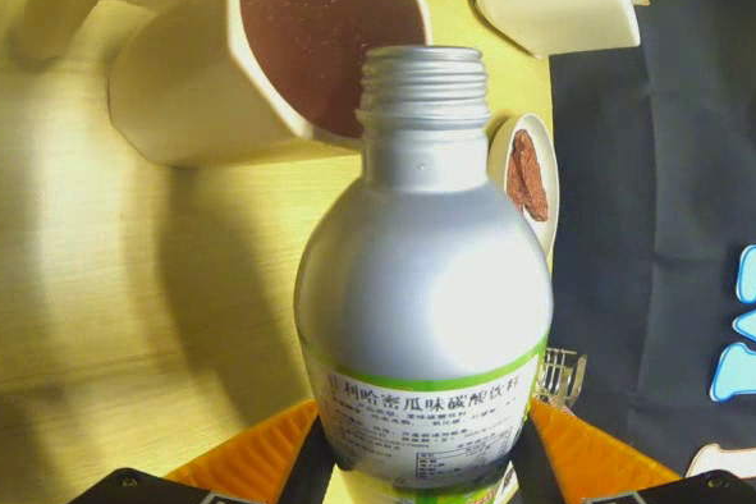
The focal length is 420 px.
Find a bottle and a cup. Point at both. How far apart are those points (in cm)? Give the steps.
Bottle: at (422, 298), depth ≈ 7.7 cm
Cup: at (209, 82), depth ≈ 8.6 cm
Gap in the image plane ≈ 7.7 cm
Depth gap = 8.6 - 7.7 = 0.9 cm
Distance = √(gap in the image plane² + depth gap²) = √(7.7² + 0.9²) = 7.8 cm
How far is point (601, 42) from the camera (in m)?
0.44
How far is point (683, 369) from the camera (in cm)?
60.6
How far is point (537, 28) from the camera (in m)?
0.41
